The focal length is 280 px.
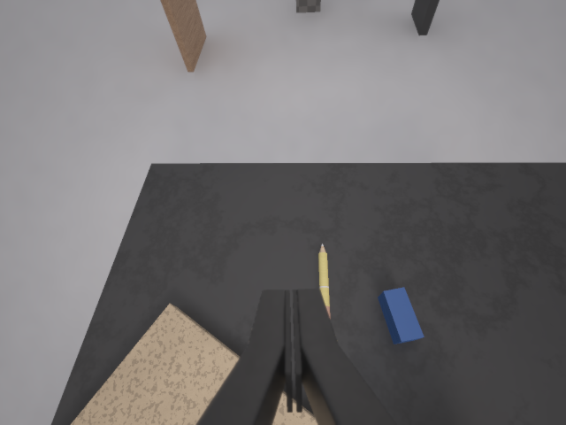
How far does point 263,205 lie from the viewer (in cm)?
35.5

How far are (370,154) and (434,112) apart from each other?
0.425 metres

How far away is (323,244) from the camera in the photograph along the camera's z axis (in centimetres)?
32.2

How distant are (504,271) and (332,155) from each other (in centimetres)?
99.6

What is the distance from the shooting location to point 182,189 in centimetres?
37.8

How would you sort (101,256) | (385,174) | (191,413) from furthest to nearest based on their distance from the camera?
(101,256) > (385,174) > (191,413)

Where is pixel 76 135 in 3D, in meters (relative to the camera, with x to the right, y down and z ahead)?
(-1.067, -0.400, 1.423)

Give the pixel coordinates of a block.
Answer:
[400, 316]

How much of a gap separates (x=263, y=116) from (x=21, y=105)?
1.423m

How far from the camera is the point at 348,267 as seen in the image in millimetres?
306

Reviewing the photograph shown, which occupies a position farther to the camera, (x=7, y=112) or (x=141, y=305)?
(x=7, y=112)

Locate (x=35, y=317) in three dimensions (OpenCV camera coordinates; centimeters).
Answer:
(-85.7, 36.3, 95.6)

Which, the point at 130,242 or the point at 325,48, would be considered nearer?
the point at 130,242

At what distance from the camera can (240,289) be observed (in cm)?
30.2

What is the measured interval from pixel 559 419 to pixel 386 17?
2186 mm

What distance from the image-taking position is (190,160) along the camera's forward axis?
1278 millimetres

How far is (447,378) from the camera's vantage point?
0.814ft

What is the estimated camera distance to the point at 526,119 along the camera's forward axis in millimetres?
1265
